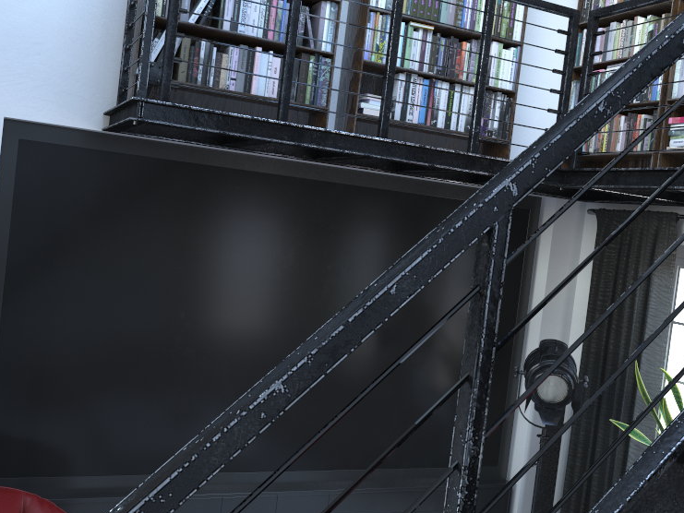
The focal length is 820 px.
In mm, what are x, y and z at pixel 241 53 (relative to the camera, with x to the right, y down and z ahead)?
(-520, -1048, 4236)

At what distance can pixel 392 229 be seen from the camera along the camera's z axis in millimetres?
5089

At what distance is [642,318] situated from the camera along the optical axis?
4.80m

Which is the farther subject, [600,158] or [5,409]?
[600,158]

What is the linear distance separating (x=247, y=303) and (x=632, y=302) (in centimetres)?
230

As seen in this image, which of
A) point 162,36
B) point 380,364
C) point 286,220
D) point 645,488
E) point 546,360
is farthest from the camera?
point 380,364

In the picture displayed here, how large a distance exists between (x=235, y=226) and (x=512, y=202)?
3.85 meters

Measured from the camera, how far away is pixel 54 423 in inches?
173

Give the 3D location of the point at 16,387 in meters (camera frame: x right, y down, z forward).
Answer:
(-1.69, 0.68, 4.32)

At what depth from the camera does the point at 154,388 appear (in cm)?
460

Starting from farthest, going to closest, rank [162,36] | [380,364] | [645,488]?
[380,364] > [162,36] > [645,488]

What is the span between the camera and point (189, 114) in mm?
3504

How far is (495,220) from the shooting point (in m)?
0.92

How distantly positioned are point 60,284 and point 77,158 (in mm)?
671

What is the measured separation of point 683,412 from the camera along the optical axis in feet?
3.62

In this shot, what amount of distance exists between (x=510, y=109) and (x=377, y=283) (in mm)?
4226

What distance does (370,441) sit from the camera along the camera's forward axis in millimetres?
5160

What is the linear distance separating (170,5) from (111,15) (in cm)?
94

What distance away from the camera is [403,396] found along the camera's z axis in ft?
17.1

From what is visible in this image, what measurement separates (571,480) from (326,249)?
219 cm

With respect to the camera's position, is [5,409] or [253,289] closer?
[5,409]

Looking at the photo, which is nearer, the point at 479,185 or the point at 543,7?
the point at 543,7

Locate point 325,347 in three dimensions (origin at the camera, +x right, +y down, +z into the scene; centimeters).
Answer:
(-2, 9, 85)
